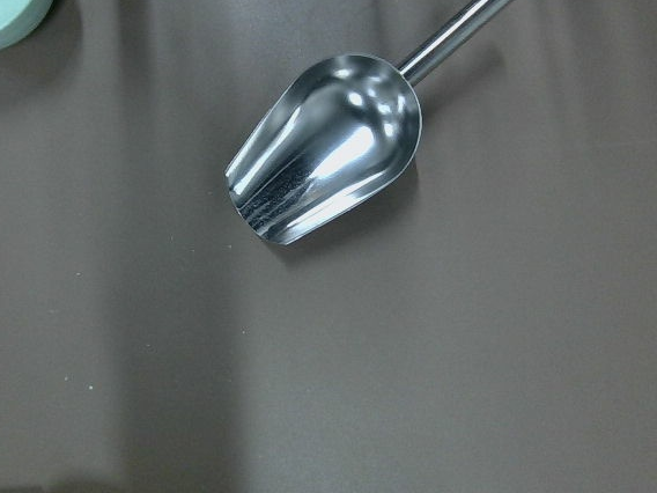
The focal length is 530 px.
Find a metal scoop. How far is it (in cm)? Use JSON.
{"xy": [339, 137], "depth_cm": 36.6}
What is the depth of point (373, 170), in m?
0.362
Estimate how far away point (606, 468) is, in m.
0.362
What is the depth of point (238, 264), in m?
0.391
